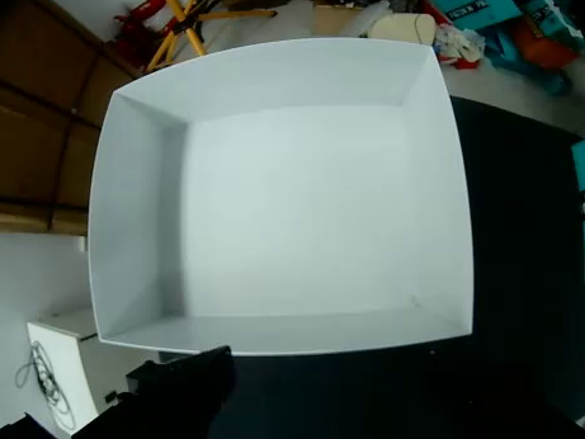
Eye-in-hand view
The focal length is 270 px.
the depth at the point at (558, 293)? I'd say 27.8 cm.
I want to know how far the white box seen at (284, 189) is from the camera. I'd say 35.6 cm.
Is the point at (203, 315) less than 20 cm away from where the picture was taken? no
Need depth of the point at (281, 130) from the camera. Its depth is about 36.9 cm.
Which is closest to the camera between the point at (460, 232) and the point at (312, 396)? Should be the point at (460, 232).
What's the distance to the point at (130, 176) from the camera position? It's about 31.5 cm away.
is the point at (229, 421) further away than 10 cm from cam yes
